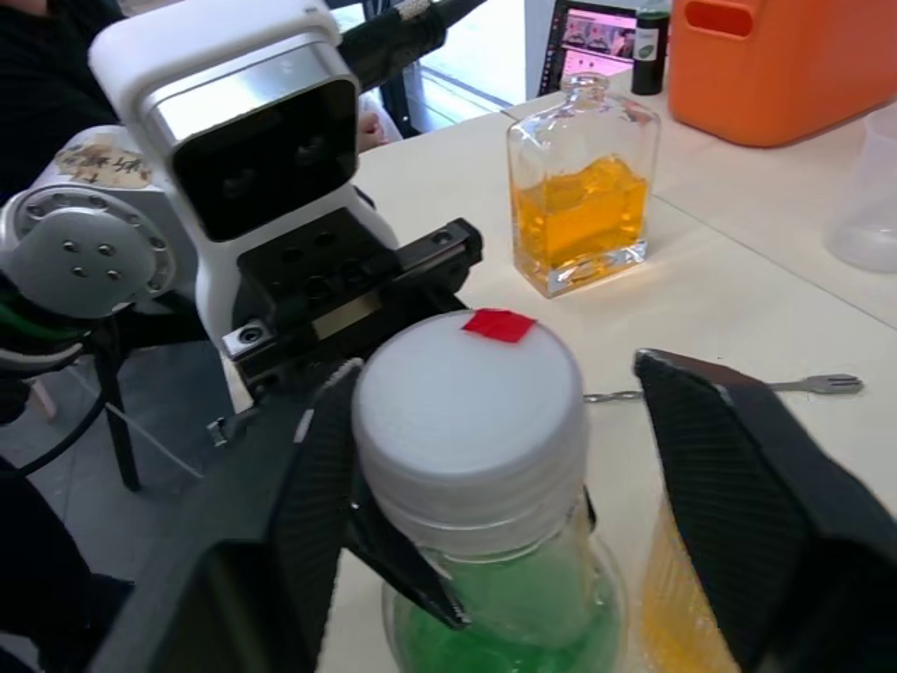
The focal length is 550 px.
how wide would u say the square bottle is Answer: 4.0 inches
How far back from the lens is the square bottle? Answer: 14.9 inches
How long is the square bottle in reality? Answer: 5.8 inches
